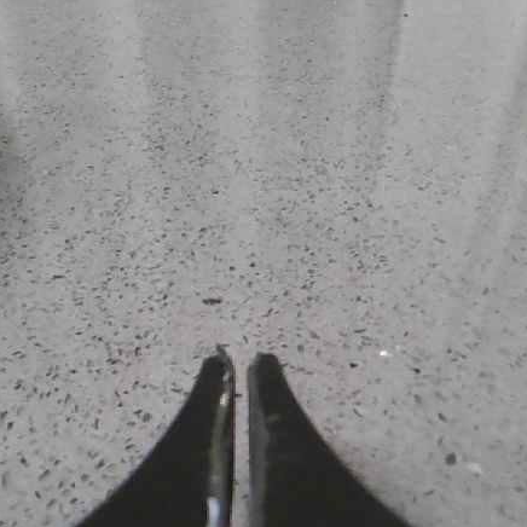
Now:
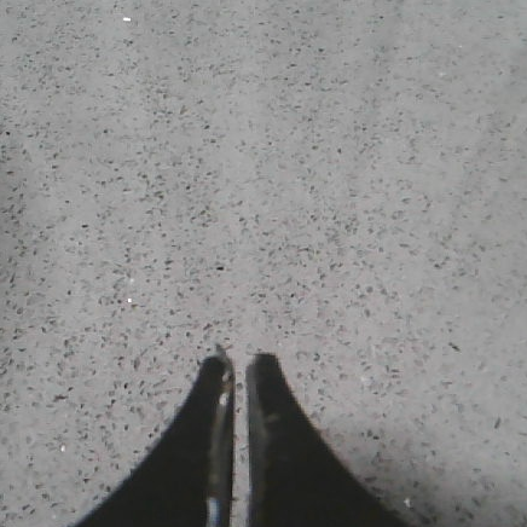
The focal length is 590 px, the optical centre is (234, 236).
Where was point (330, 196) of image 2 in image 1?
[319, 146]
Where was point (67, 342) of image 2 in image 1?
[67, 240]
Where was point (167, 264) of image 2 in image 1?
[165, 190]
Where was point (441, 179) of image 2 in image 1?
[423, 134]
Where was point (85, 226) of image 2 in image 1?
[90, 167]
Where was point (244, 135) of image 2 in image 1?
[240, 110]
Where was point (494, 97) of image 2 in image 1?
[469, 84]
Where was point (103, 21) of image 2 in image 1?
[117, 46]
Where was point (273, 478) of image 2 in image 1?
on the gripper
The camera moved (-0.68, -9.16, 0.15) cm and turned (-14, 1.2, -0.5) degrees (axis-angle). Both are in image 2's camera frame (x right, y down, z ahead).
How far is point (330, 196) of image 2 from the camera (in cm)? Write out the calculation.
In image 1: (319, 146)
Lens distortion: small
Without the rotation = (319, 146) rotated by (14, -1.2, 0.5) degrees = (313, -9)
Shift in y = -9 - 196 = -205 px
Pixels from centre = -9 - 236 = -245 px
Depth = (focal length * move down - pixels from centre * move ahead) / shift = (590 * (-9.16) - (-245) * 0.15) / (-205) = (-5404.4 - (-36.75)) / (-205) = -5367.65 / (-205) = 26.2 cm
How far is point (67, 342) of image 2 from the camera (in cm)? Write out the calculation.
In image 1: (67, 240)
Lens distortion: small
Without the rotation = (67, 240) rotated by (14, -1.2, 0.5) degrees = (49, 91)
Shift in y = 91 - 342 = -251 px
Pixels from centre = 91 - 236 = -145 px
Depth = (focal length * move down - pixels from centre * move ahead) / shift = (590 * (-9.16) - (-145) * 0.15) / (-251) = (-5404.4 - (-21.75)) / (-251) = -5382.65 / (-251) = 21.4 cm
